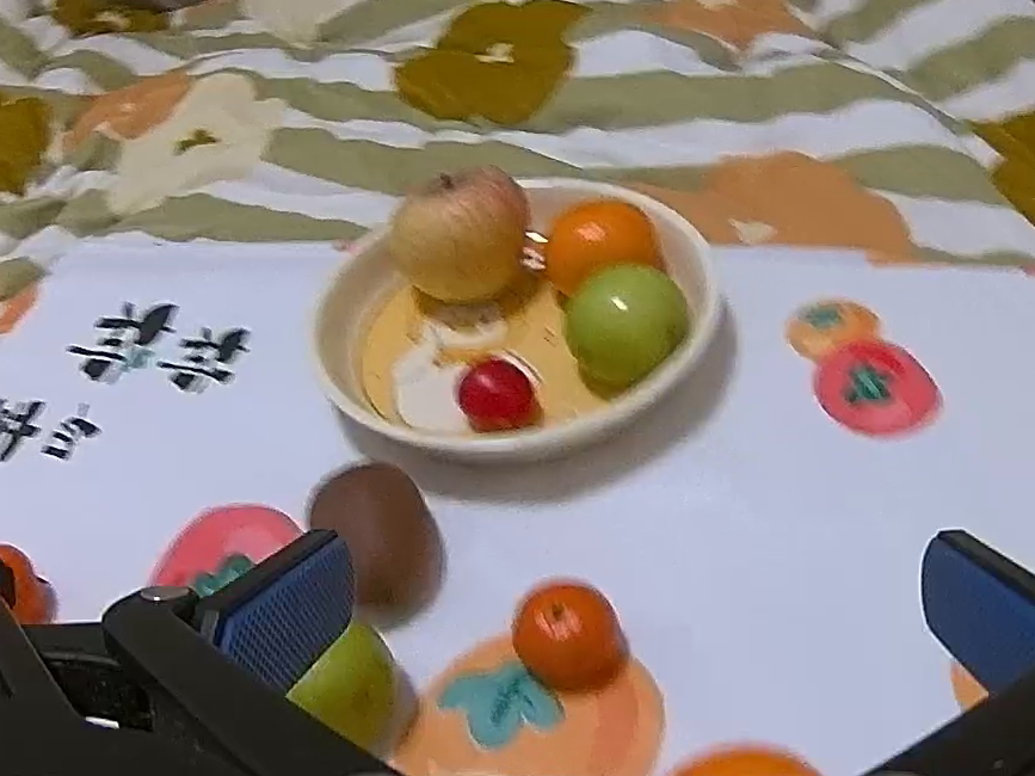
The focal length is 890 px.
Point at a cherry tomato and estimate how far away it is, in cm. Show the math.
Position in the image: (497, 392)
Endpoints: (460, 407), (532, 385)
Apparent size = sqrt((532 - 460)**2 + (407 - 385)**2) = 75 px
Physical size ~ 3.2 cm
Depth = focal length * physical size / apparent size = 890 * 3.2 / 75 = 38.0 cm
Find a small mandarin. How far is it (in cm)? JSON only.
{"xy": [570, 633], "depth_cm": 28.9}
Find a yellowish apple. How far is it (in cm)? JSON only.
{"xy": [462, 231], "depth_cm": 42.1}
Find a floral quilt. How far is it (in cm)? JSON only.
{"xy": [497, 71], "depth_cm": 104.8}
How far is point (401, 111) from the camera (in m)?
1.044
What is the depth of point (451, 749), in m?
0.283
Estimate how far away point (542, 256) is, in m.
0.447
